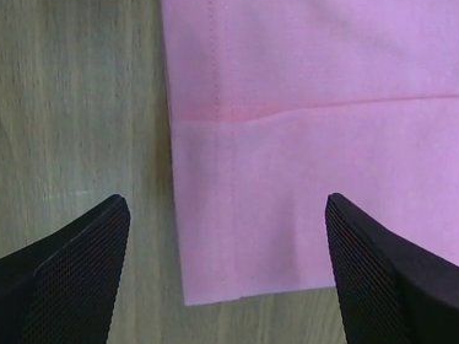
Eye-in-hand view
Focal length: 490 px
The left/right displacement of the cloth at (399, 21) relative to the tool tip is 2.5 inches right.
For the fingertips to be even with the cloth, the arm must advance 2.6 inches.
